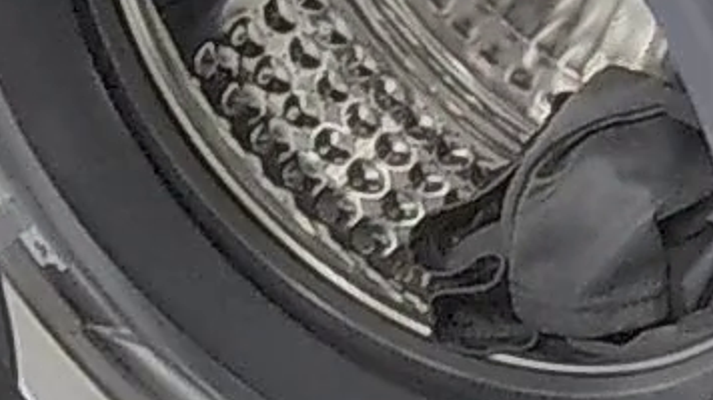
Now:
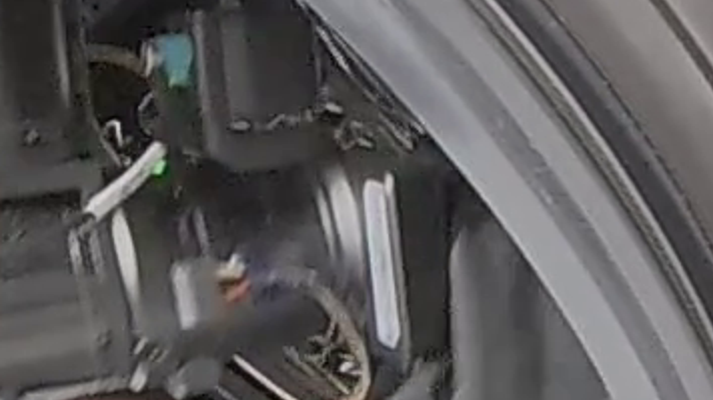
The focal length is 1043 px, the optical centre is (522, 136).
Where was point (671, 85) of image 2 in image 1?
out of view
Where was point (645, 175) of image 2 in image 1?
out of view
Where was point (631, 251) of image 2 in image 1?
out of view
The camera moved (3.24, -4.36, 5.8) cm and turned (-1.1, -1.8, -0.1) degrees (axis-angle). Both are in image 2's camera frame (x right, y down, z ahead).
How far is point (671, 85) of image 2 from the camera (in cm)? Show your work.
In image 1: out of view, so can't triangulate
Estimated depth: about 12.4 cm
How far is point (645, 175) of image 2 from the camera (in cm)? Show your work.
In image 1: out of view, so can't triangulate
Estimated depth: about 13.4 cm
